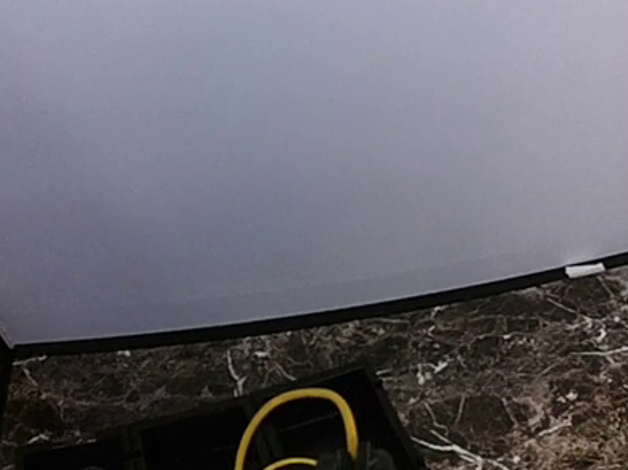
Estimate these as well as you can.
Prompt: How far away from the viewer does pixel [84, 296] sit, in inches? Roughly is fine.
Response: 24in

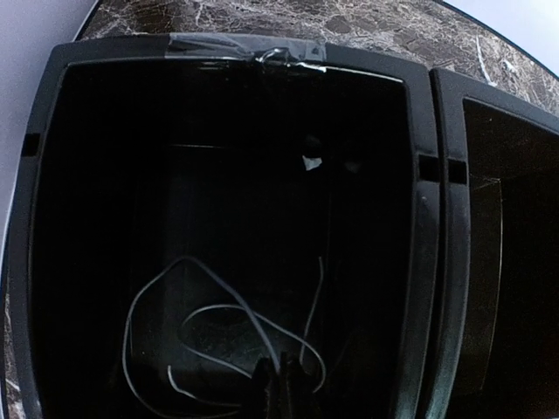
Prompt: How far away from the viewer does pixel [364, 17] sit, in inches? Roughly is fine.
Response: 7in

